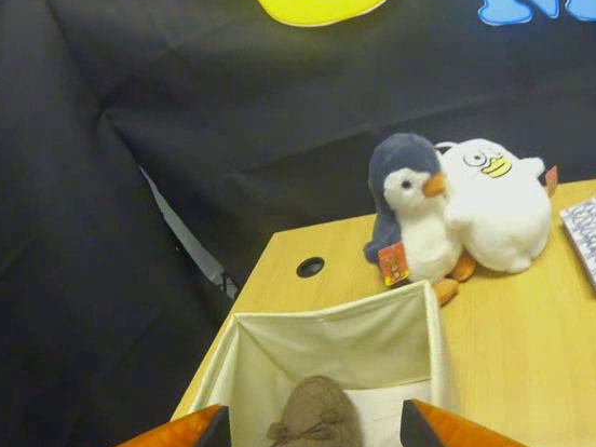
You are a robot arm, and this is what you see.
Could you estimate how far pixel (70,64) is from the camera?
a) 0.668m
b) 0.426m
c) 0.271m

a) 0.668m

What's the distance from my viewpoint to the desk at (564,355)?
a) 0.276m
b) 0.541m

a) 0.276m

I want to know how far pixel (232,90) is from the camera.
a) 0.076m
b) 0.341m
c) 0.161m
d) 0.724m

d) 0.724m

